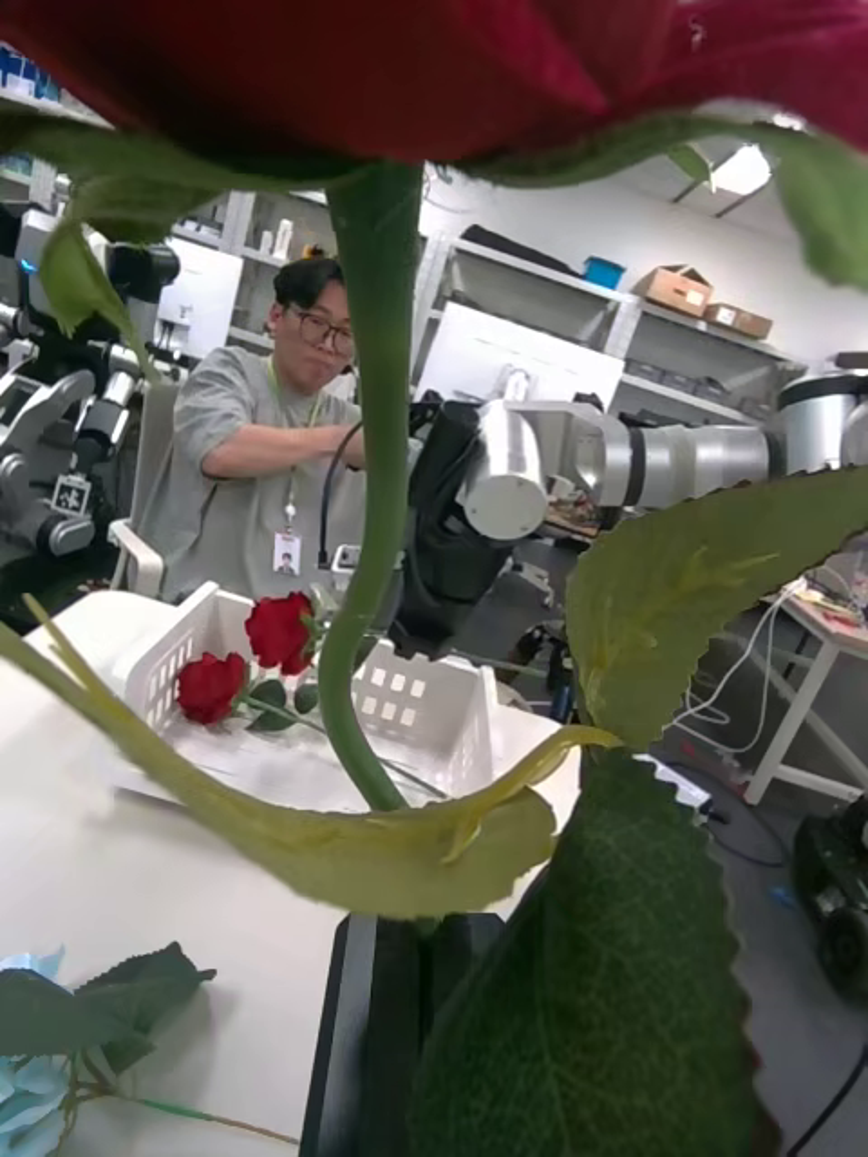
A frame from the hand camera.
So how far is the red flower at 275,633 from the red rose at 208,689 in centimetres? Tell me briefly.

Around 10.9 centimeters, point to point.

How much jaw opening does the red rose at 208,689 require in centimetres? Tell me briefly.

The red rose at 208,689: about 6.5 centimeters.

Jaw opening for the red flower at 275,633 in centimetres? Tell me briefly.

My estimate is 6.2 centimeters.

